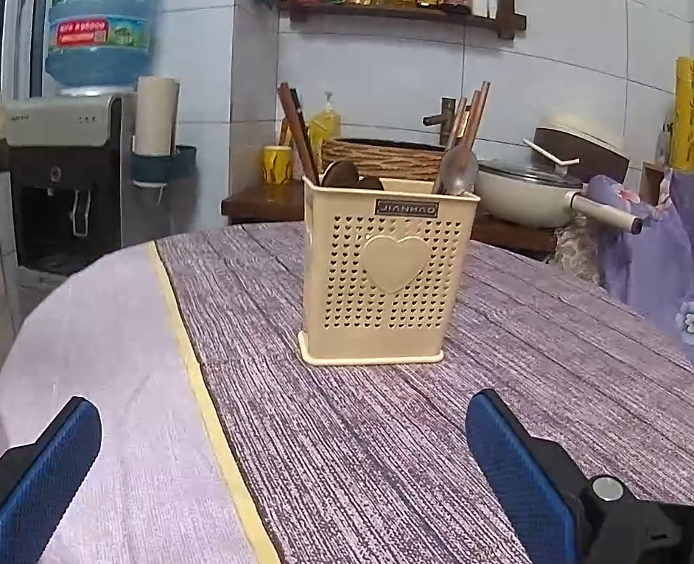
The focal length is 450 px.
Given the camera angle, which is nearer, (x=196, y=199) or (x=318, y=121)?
(x=196, y=199)

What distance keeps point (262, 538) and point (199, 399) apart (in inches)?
5.36

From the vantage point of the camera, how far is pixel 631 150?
1279mm

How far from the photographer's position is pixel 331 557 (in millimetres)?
206

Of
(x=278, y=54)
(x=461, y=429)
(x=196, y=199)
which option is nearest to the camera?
(x=461, y=429)

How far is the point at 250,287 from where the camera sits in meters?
0.530

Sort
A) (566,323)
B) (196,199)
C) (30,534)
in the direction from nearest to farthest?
(30,534) < (566,323) < (196,199)

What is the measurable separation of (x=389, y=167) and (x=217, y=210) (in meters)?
0.442

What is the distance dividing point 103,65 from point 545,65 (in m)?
1.266

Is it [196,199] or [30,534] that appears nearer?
[30,534]

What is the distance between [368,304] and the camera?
1.236ft

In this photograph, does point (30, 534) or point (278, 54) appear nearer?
point (30, 534)

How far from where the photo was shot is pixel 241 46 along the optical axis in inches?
39.23

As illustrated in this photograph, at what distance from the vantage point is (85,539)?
7.16 inches

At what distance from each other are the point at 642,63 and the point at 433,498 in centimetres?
158.6

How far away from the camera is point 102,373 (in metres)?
0.326

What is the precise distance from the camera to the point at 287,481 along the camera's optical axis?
256 millimetres

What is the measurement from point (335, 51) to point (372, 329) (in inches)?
46.48

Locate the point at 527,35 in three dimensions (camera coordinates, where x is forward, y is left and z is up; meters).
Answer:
(1.202, -0.602, 0.763)

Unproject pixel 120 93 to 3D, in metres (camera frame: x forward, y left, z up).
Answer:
(0.772, 0.447, 0.382)

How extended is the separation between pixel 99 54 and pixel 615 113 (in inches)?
59.62

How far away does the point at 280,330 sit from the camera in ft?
1.433

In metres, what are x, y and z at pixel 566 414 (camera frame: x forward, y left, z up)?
(0.342, -0.190, -0.111)
